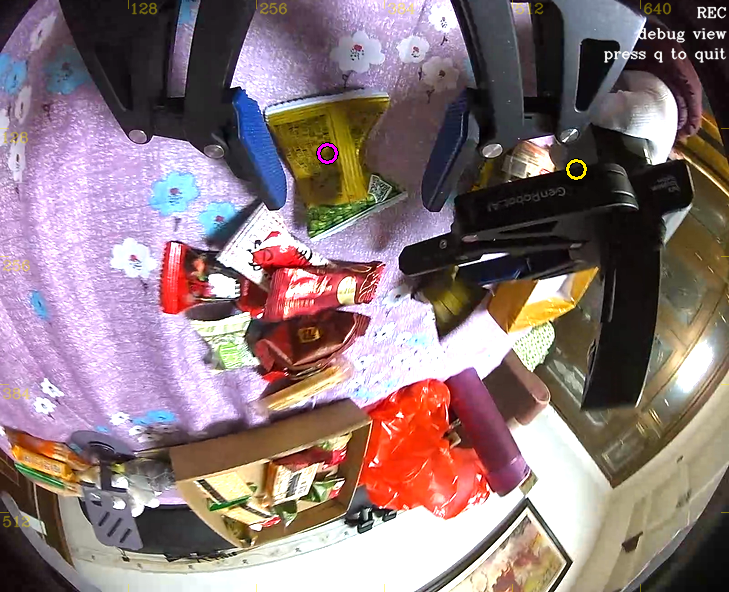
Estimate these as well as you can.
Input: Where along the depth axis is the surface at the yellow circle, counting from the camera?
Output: The surface at the yellow circle sits about 79mm away.
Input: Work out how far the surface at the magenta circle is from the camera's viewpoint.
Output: 112mm.
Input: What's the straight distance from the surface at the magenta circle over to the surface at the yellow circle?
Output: That's roughly 105mm.
